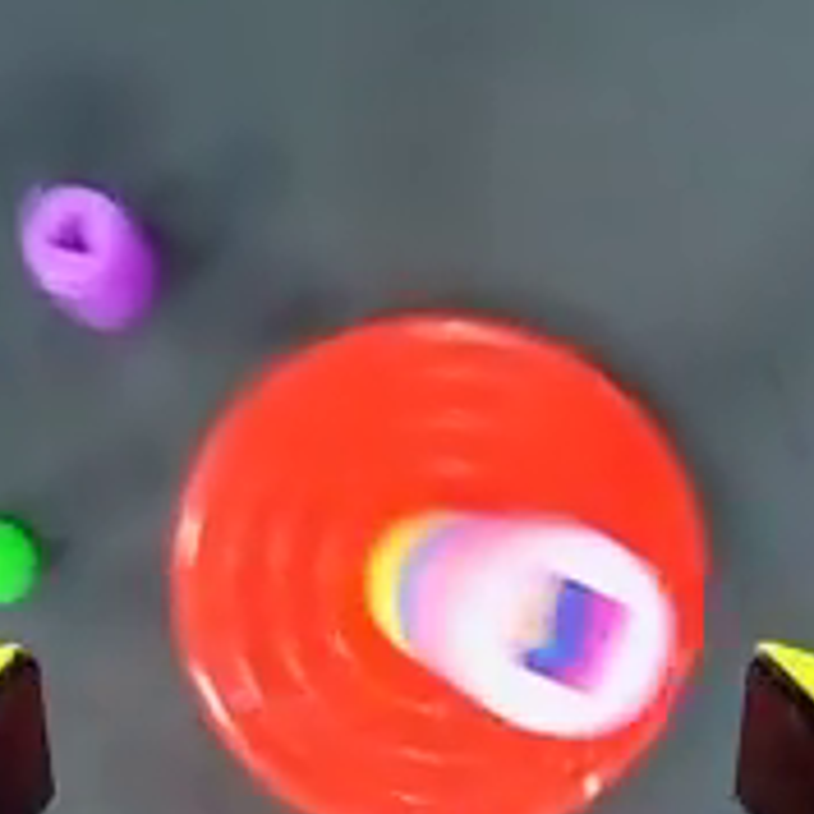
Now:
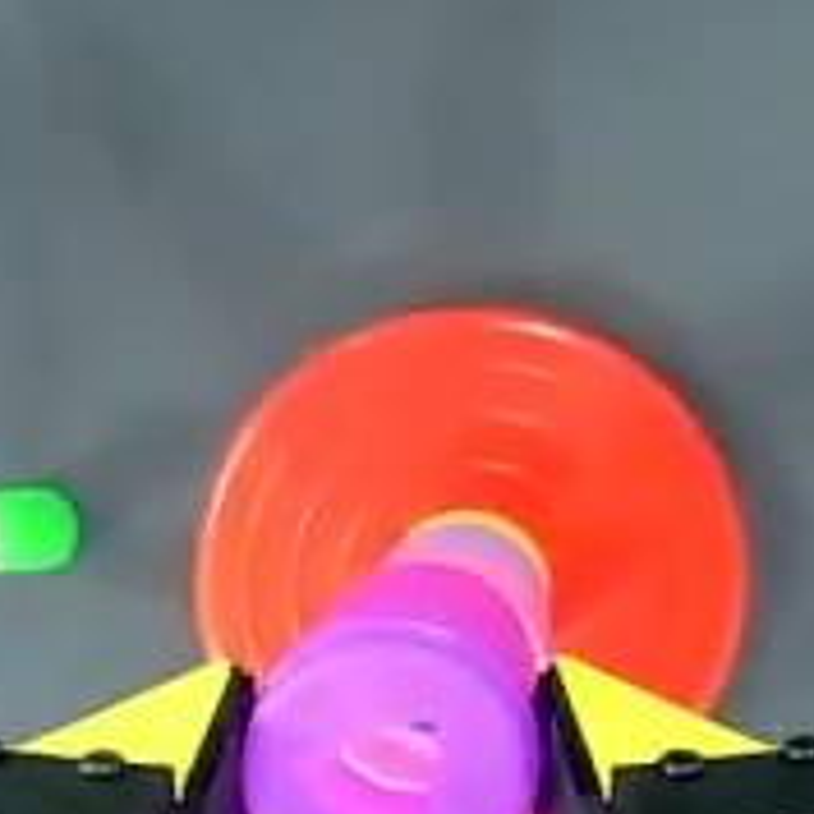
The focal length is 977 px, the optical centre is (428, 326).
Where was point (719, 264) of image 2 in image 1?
[651, 279]
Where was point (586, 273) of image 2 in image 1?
[531, 289]
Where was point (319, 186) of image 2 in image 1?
[273, 209]
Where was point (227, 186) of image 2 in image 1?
[180, 208]
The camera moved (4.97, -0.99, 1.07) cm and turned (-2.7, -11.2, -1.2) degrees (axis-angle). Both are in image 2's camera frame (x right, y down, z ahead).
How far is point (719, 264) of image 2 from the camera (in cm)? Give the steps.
Match in image 1: (651, 279)
Lens distortion: too large to triangulate
Depth by eye ≈ 30.7 cm
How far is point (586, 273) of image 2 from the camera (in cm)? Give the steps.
Match in image 1: (531, 289)
Lens distortion: small
Corrected for the turn = (531, 289) rotated by (2.7, 11.2, 1.2) degrees = (733, 244)
Parallax in x = 733 - 586 = 147 px
Pixels from centre = 733 - 428 = 305 px
Depth = (focal length * move right - pixels from centre * move ahead) / parallax = (977 * 4.97 - 305 * 1.07) / 147 = (4855.69 - 326.35) / 147 = 4529.34 / 147 = 30.8 cm
